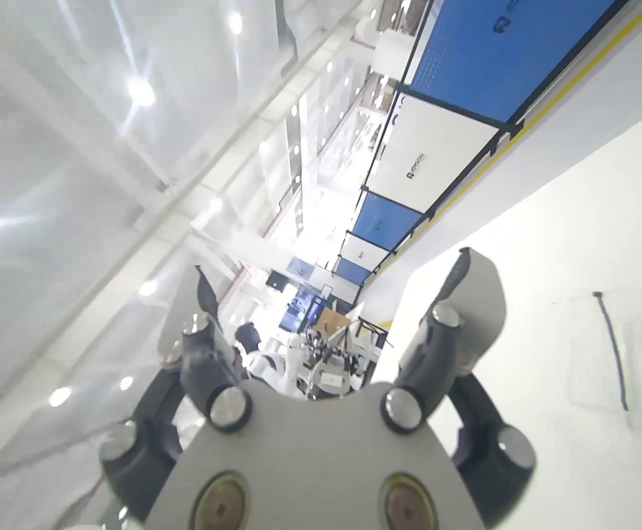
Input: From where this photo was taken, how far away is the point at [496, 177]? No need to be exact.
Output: roughly 193 centimetres
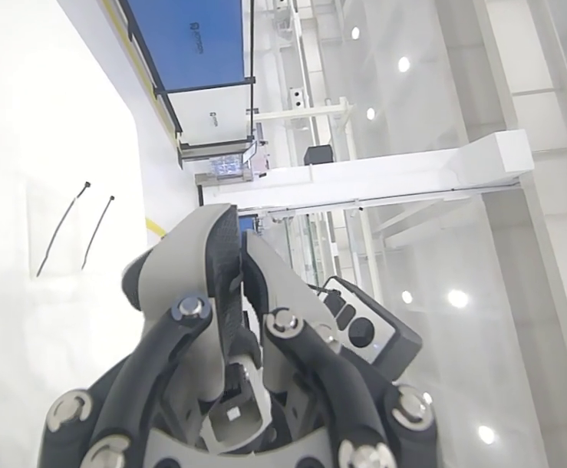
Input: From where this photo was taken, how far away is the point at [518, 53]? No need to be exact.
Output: roughly 249 centimetres
